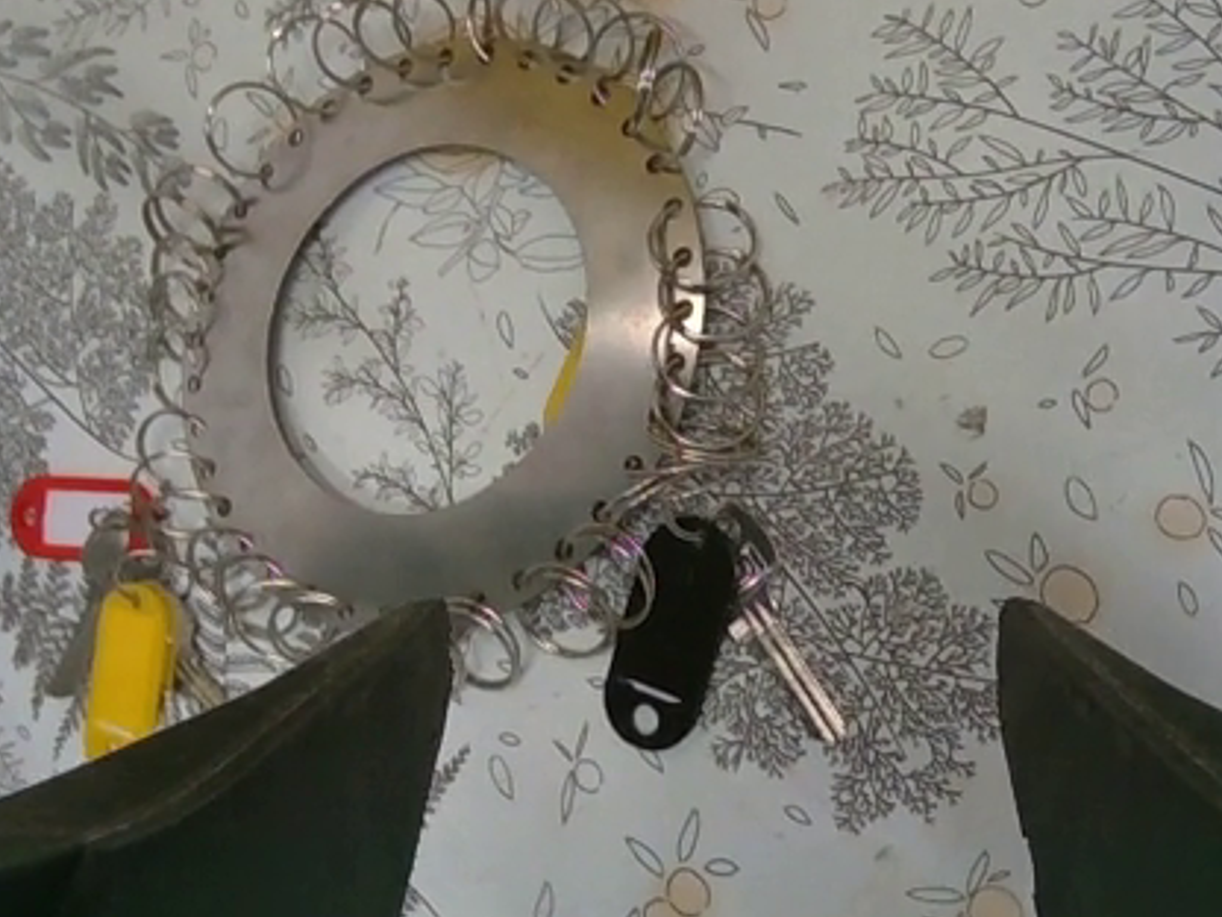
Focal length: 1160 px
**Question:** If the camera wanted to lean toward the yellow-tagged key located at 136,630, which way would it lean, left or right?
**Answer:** left

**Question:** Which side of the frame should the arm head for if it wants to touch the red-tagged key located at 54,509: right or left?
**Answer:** left

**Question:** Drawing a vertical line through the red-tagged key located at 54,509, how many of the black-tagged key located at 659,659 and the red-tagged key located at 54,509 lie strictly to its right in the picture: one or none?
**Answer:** one

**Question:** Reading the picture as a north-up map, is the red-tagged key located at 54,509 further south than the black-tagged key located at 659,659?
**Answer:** no

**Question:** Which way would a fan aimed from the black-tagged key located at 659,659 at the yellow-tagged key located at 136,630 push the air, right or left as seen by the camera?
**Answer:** left

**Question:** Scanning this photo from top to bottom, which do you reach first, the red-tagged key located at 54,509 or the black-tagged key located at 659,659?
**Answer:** the red-tagged key

